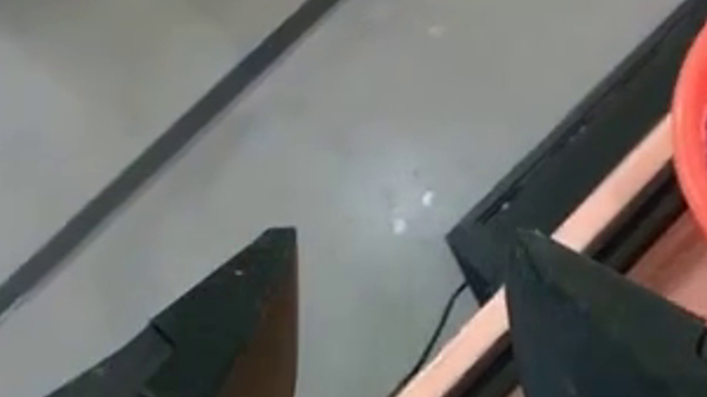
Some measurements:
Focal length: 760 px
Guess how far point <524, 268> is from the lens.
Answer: The camera is 9.7 cm from point <524, 268>.
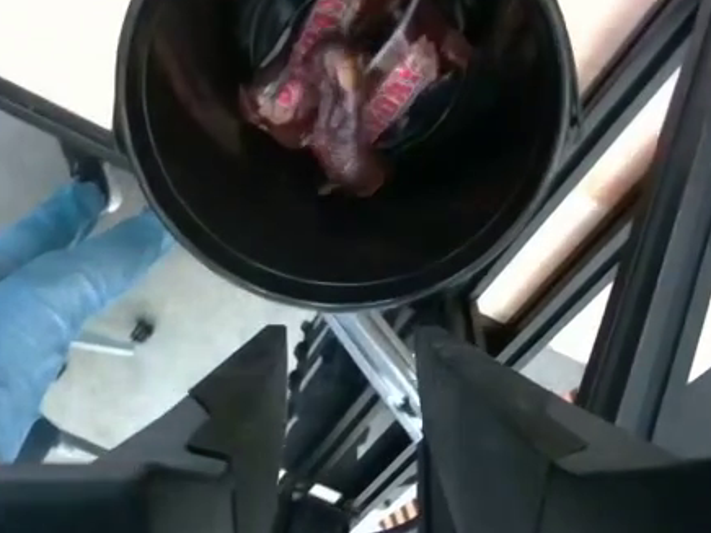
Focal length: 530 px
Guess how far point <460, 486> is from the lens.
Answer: The camera is 8.7 cm from point <460, 486>.
